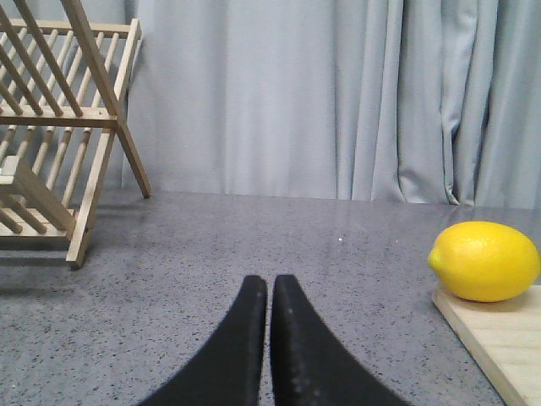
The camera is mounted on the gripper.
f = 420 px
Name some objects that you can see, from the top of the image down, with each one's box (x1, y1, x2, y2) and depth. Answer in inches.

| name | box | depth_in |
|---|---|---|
| wooden dish rack | [0, 0, 150, 268] | 17.5 |
| white curtain | [85, 0, 541, 207] | 26.5 |
| yellow lemon | [428, 221, 541, 302] | 12.5 |
| wooden cutting board | [433, 286, 541, 406] | 11.7 |

